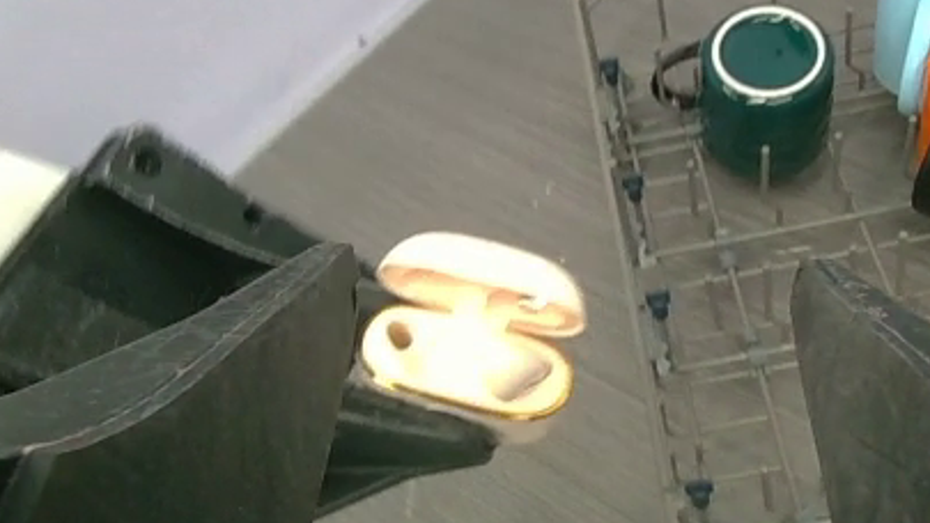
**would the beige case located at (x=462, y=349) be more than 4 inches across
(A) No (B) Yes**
(A) No

